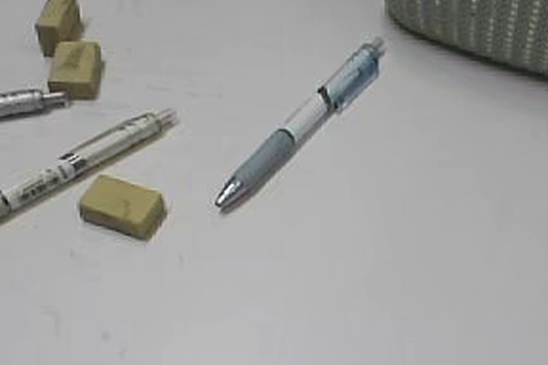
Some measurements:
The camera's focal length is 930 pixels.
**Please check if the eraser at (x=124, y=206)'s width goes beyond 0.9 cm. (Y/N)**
Y.

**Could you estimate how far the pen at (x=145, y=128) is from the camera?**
Estimated at 46 cm.

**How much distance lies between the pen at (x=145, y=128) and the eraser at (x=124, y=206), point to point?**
That's roughly 6 cm.

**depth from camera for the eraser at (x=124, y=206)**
About 42 cm from the camera.

